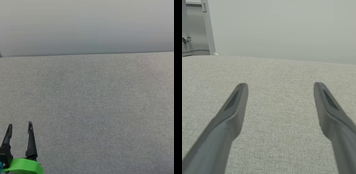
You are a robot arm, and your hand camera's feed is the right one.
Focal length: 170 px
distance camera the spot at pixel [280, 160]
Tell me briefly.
219 millimeters or so.

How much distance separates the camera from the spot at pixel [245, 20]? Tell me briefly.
Approximately 654 millimeters.

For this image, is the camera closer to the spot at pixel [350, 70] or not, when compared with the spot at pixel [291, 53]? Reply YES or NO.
YES

